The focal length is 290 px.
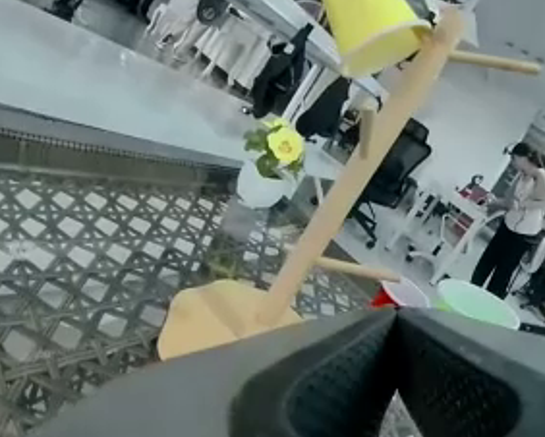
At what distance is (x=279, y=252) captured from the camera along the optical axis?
482 mm

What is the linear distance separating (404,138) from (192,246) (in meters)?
2.424

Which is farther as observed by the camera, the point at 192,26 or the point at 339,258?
the point at 192,26

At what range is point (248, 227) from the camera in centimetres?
50.1

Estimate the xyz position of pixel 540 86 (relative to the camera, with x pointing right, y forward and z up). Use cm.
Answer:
(373.2, 269.6, 187.7)

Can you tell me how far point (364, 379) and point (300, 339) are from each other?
0.025 m

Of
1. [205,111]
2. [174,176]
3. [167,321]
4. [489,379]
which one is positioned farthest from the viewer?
[205,111]

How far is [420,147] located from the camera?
2.274 m

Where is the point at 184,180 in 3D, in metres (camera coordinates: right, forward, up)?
(-0.149, 0.516, 0.060)

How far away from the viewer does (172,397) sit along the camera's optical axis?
6.9 cm

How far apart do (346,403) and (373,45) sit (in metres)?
0.190

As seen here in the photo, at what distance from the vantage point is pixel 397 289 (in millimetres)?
369

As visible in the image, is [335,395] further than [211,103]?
No

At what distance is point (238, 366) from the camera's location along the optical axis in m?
0.081

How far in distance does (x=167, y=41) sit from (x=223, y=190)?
384.6 centimetres

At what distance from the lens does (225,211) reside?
1.658ft

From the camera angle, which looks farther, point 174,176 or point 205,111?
point 205,111

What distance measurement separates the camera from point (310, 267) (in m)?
0.233

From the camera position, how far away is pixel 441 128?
388.9 cm

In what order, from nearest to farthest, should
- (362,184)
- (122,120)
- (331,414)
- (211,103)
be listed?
1. (331,414)
2. (362,184)
3. (122,120)
4. (211,103)

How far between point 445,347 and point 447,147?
15.385 ft

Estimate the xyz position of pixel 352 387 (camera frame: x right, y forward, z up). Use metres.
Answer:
(0.021, 0.086, -0.054)

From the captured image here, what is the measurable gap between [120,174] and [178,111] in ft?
1.420
